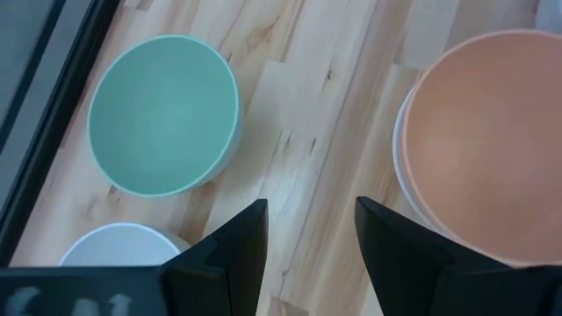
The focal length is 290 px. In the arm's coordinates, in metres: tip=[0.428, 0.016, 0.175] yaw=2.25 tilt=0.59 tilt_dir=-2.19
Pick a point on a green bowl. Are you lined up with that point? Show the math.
Green bowl: pixel (164, 115)
Going straight down, the gripper lands at: (326, 218)
Error right in the picture: about -0.176 m
Error up in the picture: about 0.115 m
Picture right, in the arm's axes = (cos(yaw), sin(yaw)) = (cos(2.25), sin(2.25)) = (-0.628, 0.778)
Picture up, in the arm's axes = (-sin(yaw), cos(yaw)) = (-0.778, -0.628)
Move = error right * picture right + error up * picture up = -0.176 * (-0.628, 0.778) + 0.115 * (-0.778, -0.628) = (0.021, -0.209) m
Target = tip + move = (0.428, 0.016) + (0.021, -0.209) = (0.449, -0.193) m
Distance to move = sqrt(0.021^2 + (-0.209)^2) = 0.210 m
Lined up (within 0.02 m)? 0.210 >= 0.02, so no
